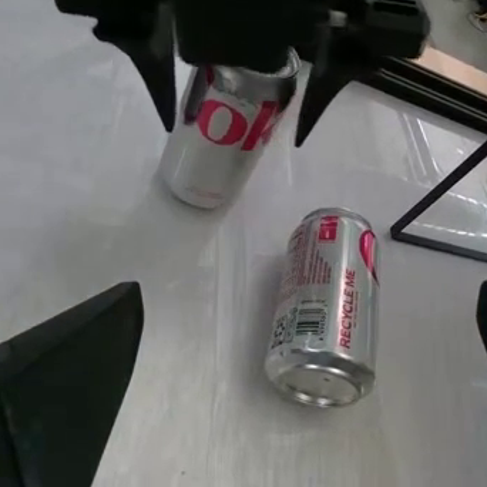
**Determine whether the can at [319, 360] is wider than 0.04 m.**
yep

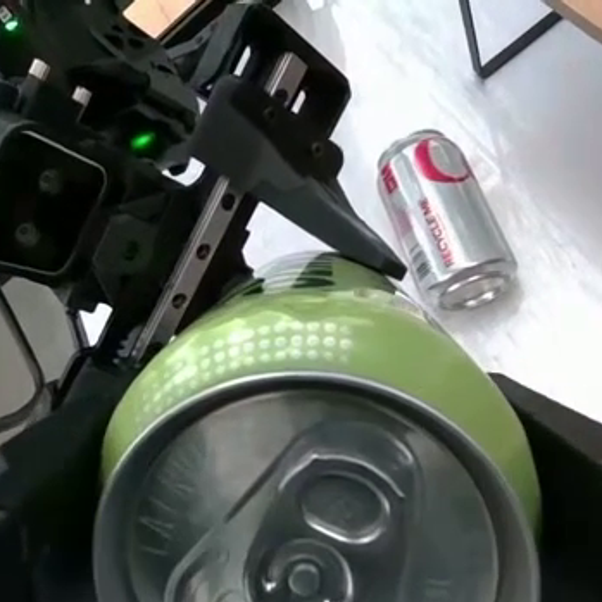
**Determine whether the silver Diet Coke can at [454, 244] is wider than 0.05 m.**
yep

